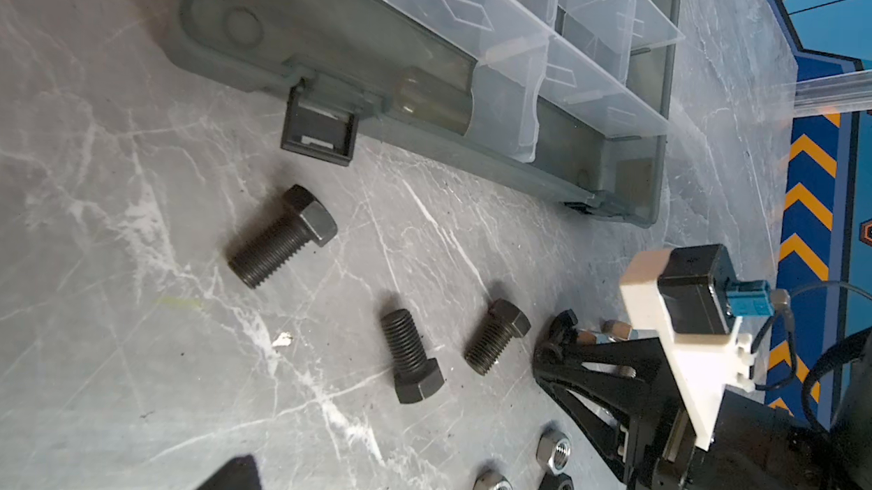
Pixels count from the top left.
**Question:** Wrist camera view: which way, up or down, to aim the gripper at the organiser case at x=240, y=22?
**Answer:** Up

**Question:** Give the horizontal offset in the image from the fingertips to the organiser case at x=240, y=22. [centimetres]
**Answer:** 9.7 cm left

**Question:** How far in front of the end effector tip, along its axis, is the organiser case at x=240, y=22 in centimetres?
**Answer:** 14.1 cm

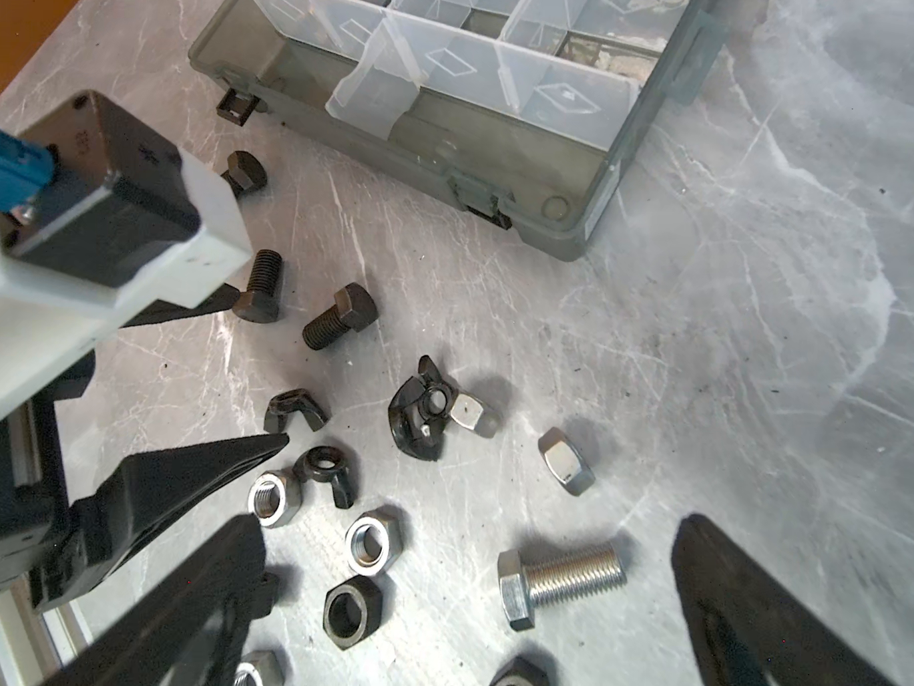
**Question:** Wrist camera view: which way, up or down, to aim the gripper at the silver bolt at x=560, y=576?
**Answer:** Down

**Question:** Give the horizontal offset in the image from the fingertips to the silver bolt at x=560, y=576. [centimetres]
**Answer:** 4.0 cm right

**Question:** How far in front of the end effector tip, along its axis, is the silver bolt at x=560, y=576 in centimetres?
**Answer:** 5.0 cm

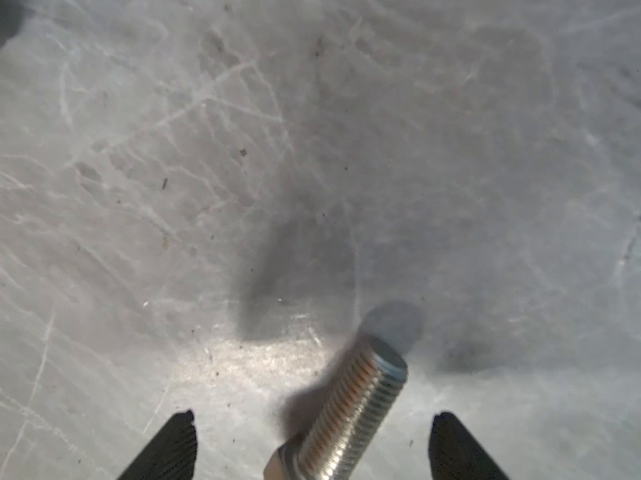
**Question:** Give the horizontal offset in the image from the fingertips to the silver bolt at x=345, y=427. [centimetres]
**Answer:** 1.0 cm right

**Question:** How far in front of the end effector tip, along its axis, is the silver bolt at x=345, y=427 in centimetres?
**Answer:** 0.6 cm

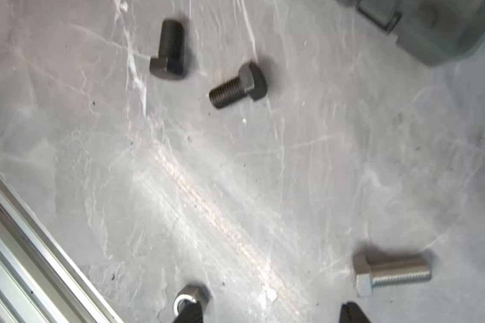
**Question:** Give the horizontal offset in the image from the fingertips to the silver bolt at x=392, y=273. [centimetres]
**Answer:** 8.4 cm right

**Question:** How far in front of the end effector tip, along its axis, is the silver bolt at x=392, y=273 in centimetres?
**Answer:** 7.6 cm

